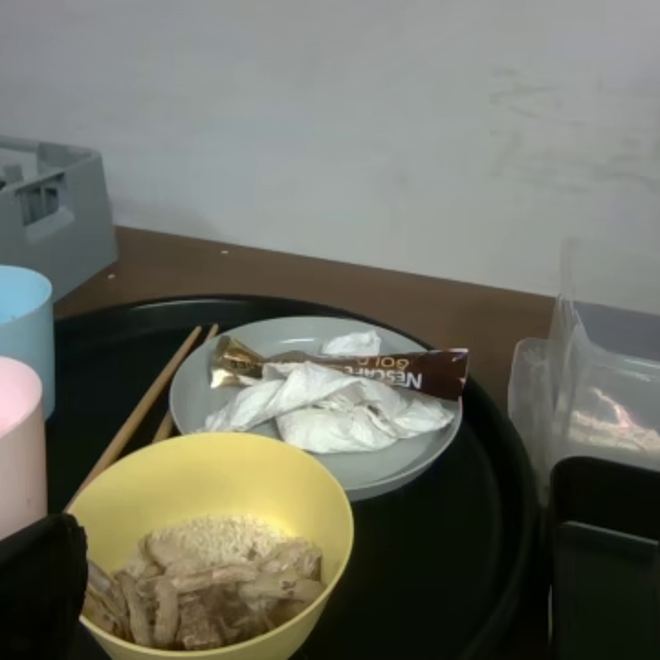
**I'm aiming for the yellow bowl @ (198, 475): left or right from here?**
Left.

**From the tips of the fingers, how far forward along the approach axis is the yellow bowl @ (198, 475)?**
Approximately 156 millimeters.

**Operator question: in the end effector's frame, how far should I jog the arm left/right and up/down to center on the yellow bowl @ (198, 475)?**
Left by 81 millimeters, down by 110 millimeters.

